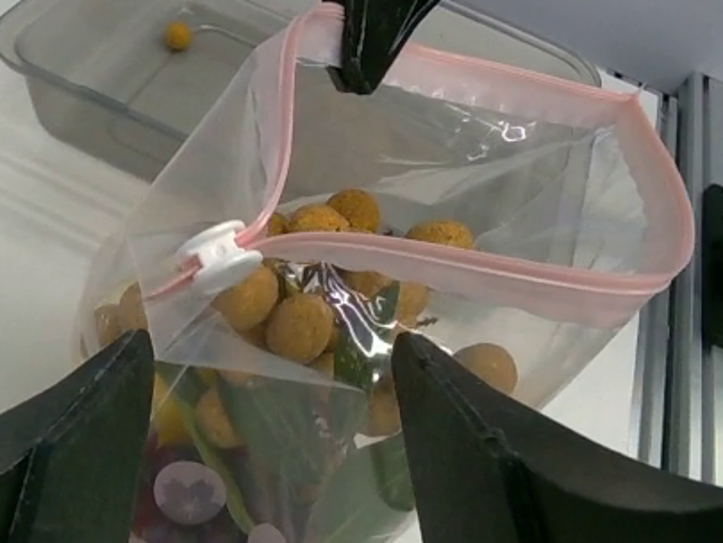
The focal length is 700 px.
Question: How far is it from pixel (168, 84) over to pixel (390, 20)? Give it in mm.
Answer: Around 438 mm

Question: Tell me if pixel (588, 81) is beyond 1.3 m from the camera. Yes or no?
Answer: No

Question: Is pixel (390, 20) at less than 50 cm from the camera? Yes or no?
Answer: Yes

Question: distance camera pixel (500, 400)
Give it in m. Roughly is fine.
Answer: Around 0.11 m

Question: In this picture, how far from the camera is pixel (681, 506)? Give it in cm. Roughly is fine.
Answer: Around 7 cm

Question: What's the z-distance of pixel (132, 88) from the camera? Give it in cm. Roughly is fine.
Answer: Around 57 cm

